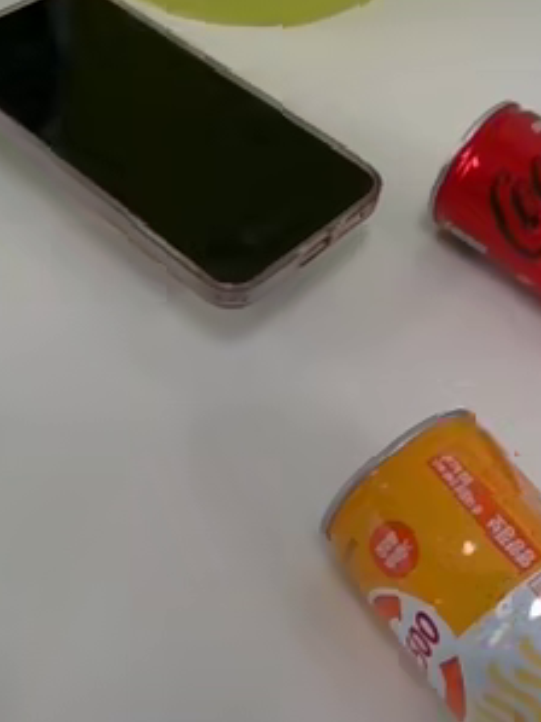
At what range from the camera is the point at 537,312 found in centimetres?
34.3

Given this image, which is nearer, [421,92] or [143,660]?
[143,660]

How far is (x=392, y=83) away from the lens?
42.0 centimetres

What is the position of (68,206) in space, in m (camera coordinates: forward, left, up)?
(0.348, 0.075, 0.058)

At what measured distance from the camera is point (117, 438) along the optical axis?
0.952 ft

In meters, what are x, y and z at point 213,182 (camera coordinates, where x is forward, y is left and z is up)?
(0.309, 0.019, 0.059)

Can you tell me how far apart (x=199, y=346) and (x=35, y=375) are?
54mm

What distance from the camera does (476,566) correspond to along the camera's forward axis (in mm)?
225

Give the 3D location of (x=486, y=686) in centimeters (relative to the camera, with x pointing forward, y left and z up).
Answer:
(22.0, -4.9, -7.3)

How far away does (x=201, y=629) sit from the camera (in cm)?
25.8

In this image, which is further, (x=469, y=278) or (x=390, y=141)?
(x=390, y=141)

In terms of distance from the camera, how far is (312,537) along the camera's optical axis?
279 millimetres

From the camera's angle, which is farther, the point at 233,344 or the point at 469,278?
the point at 469,278

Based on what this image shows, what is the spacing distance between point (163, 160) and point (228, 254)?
0.155ft

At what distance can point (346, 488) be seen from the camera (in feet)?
0.804

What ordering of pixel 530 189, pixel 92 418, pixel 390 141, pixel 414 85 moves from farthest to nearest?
pixel 414 85
pixel 390 141
pixel 530 189
pixel 92 418

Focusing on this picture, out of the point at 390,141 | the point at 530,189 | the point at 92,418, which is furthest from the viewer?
the point at 390,141

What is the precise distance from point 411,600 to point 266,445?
7.9 cm

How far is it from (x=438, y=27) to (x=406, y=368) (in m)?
0.214

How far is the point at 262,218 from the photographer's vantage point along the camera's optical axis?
0.989 feet

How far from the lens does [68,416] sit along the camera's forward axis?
293 millimetres
